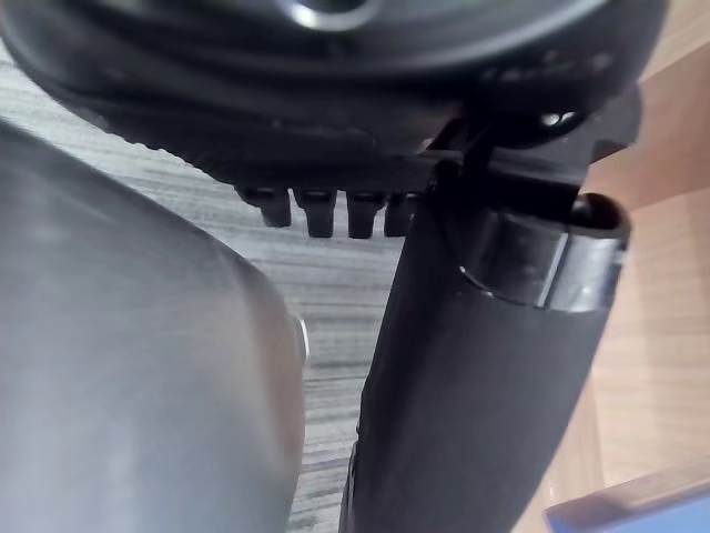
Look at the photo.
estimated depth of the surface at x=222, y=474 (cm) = 9
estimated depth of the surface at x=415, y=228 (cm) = 5
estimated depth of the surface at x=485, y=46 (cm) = 3
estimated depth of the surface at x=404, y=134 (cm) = 5
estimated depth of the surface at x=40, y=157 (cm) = 8
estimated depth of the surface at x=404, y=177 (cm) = 7
